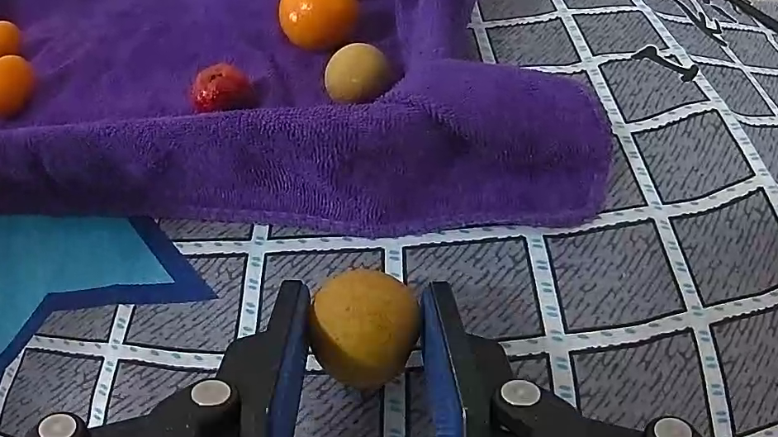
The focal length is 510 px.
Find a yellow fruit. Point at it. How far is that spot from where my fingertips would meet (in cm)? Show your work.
Where the fingertips would meet: pixel (369, 308), depth: about 12.9 cm
Yellow fruit: pixel (364, 329), depth: about 10.5 cm
Ahead = object depth - fingertip depth = 10.5 - 12.9 = -2.4 cm
Right of the fingertips: about -0.1 cm
Down from the fingertips: about -0.2 cm
Straight-line distance = sqrt(ahead^2 + right^2 + down^2) = sqrt((-2.4)^2 + (-0.1)^2 + (-0.2)^2) = 2.4 cm
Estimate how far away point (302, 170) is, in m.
0.15
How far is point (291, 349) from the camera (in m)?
0.09
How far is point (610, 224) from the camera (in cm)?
14.3
